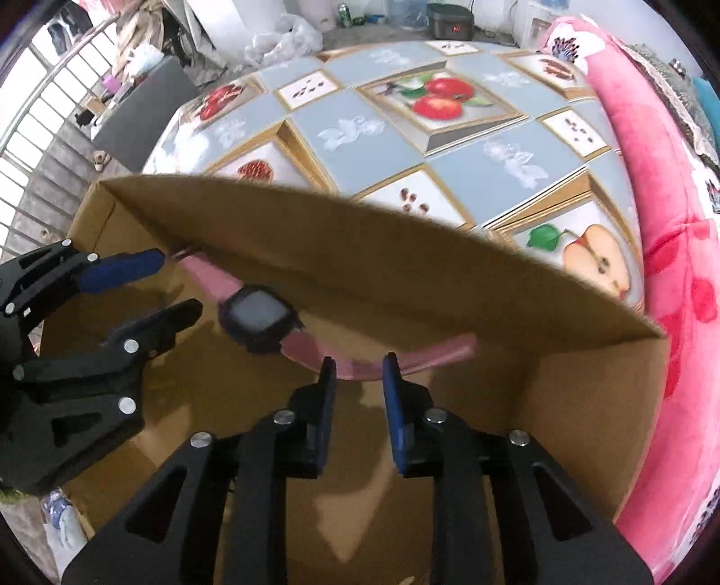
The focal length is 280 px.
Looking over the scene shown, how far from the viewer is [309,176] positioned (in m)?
0.234

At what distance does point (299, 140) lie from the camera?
24.3cm

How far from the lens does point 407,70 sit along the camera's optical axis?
23.8 cm

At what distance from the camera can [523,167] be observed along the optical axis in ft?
0.608

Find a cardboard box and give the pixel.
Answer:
(405, 252)

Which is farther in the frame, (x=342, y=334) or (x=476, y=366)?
(x=342, y=334)

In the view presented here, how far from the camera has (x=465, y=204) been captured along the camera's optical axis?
0.652 ft

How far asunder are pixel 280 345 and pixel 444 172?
18.6cm

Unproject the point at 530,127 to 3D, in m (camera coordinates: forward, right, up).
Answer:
(0.191, 0.167, 0.165)

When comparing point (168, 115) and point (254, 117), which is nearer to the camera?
point (254, 117)

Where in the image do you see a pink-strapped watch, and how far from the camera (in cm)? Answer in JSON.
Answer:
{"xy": [261, 315], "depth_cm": 18.2}

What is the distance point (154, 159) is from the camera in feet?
0.916

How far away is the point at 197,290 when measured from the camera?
0.207 m

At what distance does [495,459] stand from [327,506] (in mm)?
151

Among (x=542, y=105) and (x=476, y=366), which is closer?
(x=476, y=366)

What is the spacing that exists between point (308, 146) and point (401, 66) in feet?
0.532

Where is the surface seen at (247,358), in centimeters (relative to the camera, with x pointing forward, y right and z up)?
(18.8, -8.1, -4.4)

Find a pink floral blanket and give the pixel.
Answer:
(653, 225)

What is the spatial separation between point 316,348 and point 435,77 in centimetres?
30.9

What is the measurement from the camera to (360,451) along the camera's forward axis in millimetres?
161
